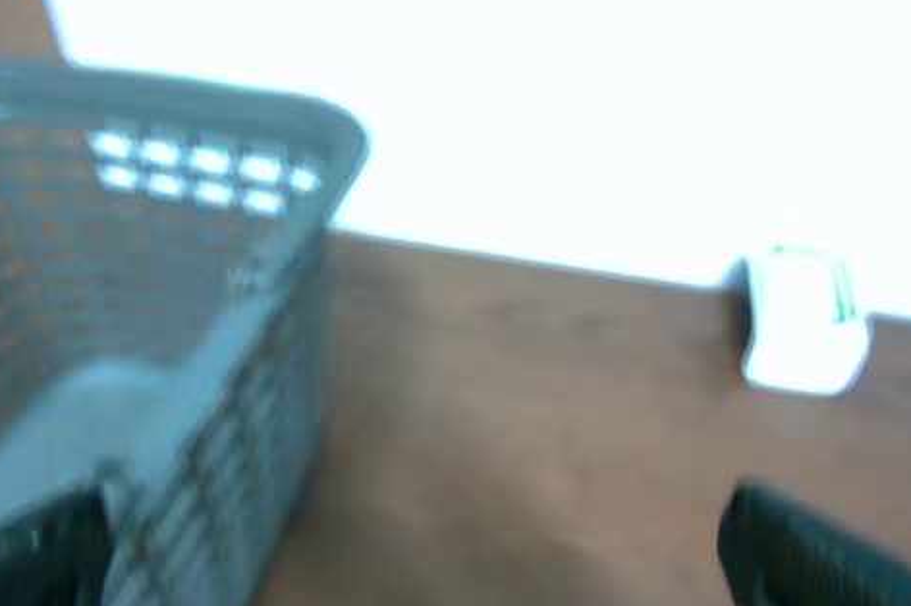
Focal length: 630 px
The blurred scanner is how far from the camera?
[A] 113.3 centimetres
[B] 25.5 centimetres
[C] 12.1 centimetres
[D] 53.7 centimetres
D

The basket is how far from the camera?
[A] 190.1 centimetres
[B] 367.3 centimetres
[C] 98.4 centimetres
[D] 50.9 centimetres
D

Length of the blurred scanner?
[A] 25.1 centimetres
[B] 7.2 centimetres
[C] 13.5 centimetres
C

